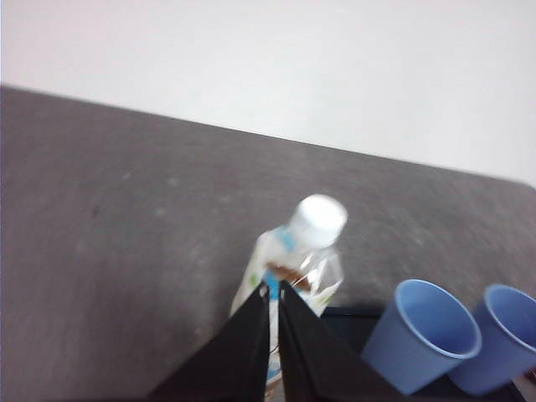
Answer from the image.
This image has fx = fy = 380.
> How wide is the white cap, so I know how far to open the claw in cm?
3.1 centimetres
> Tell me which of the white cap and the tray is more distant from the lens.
the tray
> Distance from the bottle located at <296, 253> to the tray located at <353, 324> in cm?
25.7 centimetres
